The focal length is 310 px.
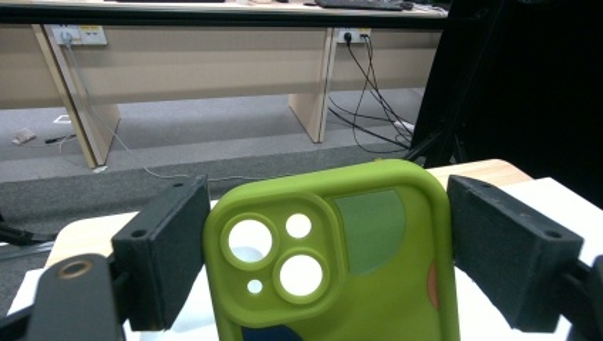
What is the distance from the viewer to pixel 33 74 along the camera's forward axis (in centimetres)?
121.4

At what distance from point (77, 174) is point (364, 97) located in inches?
76.70

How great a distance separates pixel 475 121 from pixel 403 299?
4.839 ft

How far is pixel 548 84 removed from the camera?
1.032m

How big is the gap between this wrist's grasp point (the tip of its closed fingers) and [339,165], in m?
1.603

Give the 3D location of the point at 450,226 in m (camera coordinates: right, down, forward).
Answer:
(0.044, 0.016, 0.090)

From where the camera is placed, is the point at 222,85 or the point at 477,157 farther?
the point at 222,85

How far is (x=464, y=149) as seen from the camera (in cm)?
140.6

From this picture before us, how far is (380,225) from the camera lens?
8.9cm

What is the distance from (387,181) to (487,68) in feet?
4.646

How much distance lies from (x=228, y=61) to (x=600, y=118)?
4.611 feet

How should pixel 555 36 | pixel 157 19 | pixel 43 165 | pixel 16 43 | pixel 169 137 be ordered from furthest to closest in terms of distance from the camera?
pixel 169 137 → pixel 43 165 → pixel 16 43 → pixel 555 36 → pixel 157 19

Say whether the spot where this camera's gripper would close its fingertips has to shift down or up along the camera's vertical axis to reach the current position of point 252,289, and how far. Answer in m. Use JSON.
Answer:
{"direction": "down", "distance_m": 0.027}

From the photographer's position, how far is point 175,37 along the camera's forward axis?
1.333m

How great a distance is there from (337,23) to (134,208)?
1.127 metres

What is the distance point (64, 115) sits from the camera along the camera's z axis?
1.924 m

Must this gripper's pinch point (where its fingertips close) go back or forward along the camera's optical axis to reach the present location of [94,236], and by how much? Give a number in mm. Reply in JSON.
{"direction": "forward", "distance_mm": 288}

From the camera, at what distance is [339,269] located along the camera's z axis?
0.289ft

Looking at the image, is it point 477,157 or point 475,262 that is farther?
point 477,157

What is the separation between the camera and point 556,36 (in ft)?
3.238

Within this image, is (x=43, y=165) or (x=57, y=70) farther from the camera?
(x=43, y=165)

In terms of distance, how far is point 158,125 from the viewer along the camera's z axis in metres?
1.930

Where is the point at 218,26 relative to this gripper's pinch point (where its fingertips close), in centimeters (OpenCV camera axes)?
(-25.4, -43.5, 79.5)

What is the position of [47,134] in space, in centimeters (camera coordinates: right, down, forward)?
(-144.5, -20.9, 174.7)

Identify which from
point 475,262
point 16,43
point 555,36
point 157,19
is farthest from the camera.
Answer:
point 16,43

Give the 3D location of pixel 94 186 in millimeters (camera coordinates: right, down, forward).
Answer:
(-967, 75, 1437)

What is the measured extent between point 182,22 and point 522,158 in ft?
4.173
